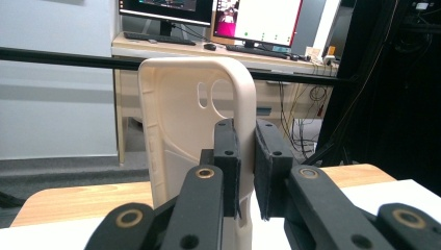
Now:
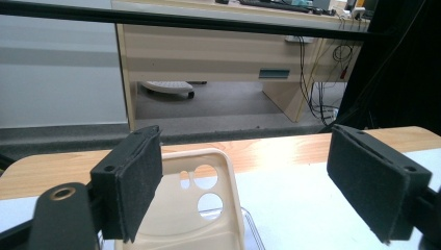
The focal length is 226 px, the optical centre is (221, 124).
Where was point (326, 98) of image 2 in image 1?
[306, 133]
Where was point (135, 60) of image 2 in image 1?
[129, 98]
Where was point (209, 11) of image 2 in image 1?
[198, 57]
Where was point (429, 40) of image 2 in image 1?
[386, 86]
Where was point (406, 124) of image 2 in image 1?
[376, 158]
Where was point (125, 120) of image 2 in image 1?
[115, 152]
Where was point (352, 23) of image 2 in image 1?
[324, 68]
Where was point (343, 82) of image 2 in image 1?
[320, 119]
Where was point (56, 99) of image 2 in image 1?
[50, 132]
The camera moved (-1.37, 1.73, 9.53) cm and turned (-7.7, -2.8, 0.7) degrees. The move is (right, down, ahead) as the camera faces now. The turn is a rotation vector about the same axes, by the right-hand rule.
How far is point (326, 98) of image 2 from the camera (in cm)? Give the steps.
Same point in image 1: (306, 133)
Lens distortion: small
Without the rotation = (306, 133) rotated by (7.7, 2.8, -0.7) degrees = (319, 101)
Shift in x = 319 − 326 = -7 px, too small to triangulate
Estimated depth ≈ 171.5 cm
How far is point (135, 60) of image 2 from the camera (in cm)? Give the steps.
Same point in image 1: (129, 98)
Lens distortion: small
Without the rotation = (129, 98) rotated by (7.7, 2.8, -0.7) degrees = (139, 68)
Shift in y = 68 − 60 = 8 px, too small to triangulate
Estimated depth ≈ 121.0 cm
